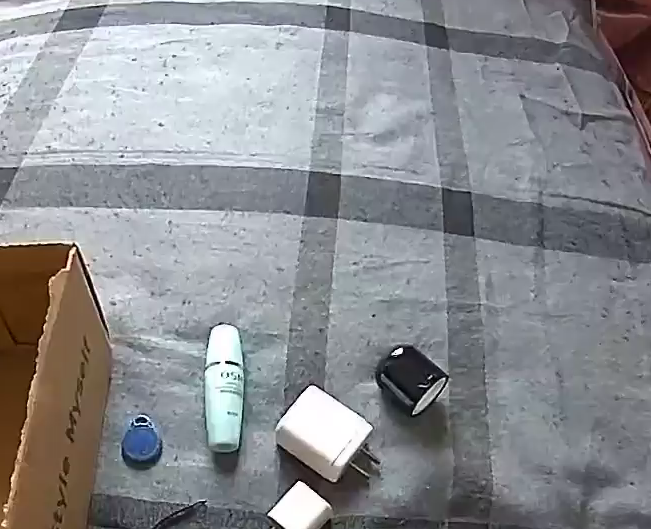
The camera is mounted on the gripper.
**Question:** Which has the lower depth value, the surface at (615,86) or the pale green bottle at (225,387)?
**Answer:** the pale green bottle at (225,387)

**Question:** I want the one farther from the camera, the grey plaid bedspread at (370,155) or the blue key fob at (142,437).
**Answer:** the grey plaid bedspread

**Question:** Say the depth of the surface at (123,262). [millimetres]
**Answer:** 463 mm

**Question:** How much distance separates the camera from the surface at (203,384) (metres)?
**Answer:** 0.405 m

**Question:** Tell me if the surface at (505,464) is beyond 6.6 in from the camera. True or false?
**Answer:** true

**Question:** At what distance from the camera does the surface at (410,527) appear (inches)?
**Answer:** 13.9 in

